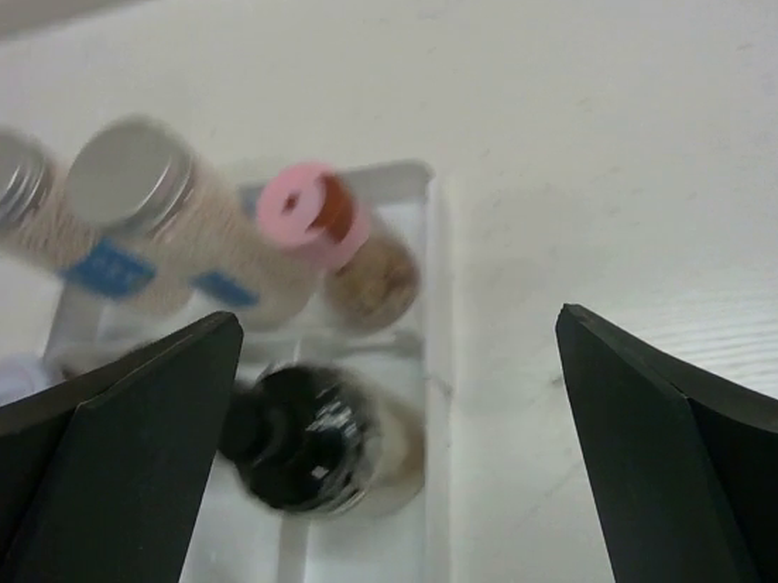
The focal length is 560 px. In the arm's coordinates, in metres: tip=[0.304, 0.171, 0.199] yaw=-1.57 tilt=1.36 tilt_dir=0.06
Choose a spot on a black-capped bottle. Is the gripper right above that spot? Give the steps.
Black-capped bottle: pixel (301, 439)
Spot straight below the gripper: (502, 431)
Error right in the image ≈ -0.056 m
Error up in the image ≈ -0.020 m
Image right, in the arm's axes = (cos(yaw), sin(yaw)) = (cos(-1.57), sin(-1.57)) = (0.001, -1.000)
Image up, in the arm's axes = (-sin(yaw), cos(yaw)) = (1.000, 0.001)
Move = error right × image right + error up × image up = -0.056 × (0.001, -1.000) + (-0.020) × (1.000, 0.001) = (-0.020, 0.056) m
Target = tip + move = (0.304, 0.171) + (-0.020, 0.056) = (0.284, 0.227) m
Distance to move = √((-0.020)² + 0.056²) = 0.059 m
Lined up (within 0.02 m)? 0.059 ≥ 0.02, so no
